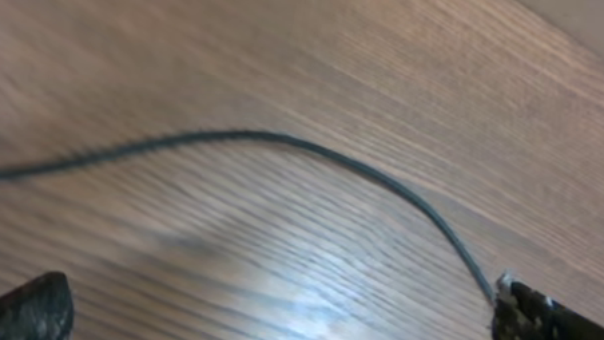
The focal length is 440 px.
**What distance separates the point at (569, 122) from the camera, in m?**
Approximately 0.310 metres

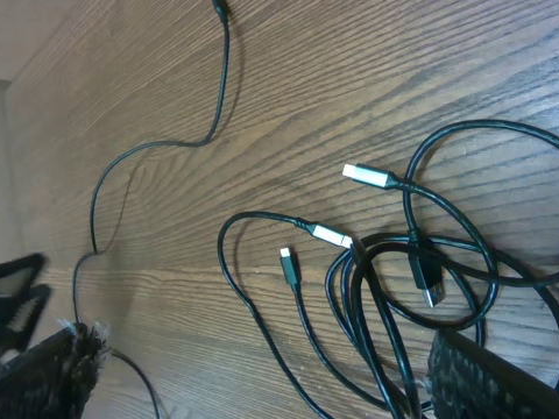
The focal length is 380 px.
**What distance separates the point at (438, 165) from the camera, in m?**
Approximately 0.230 metres

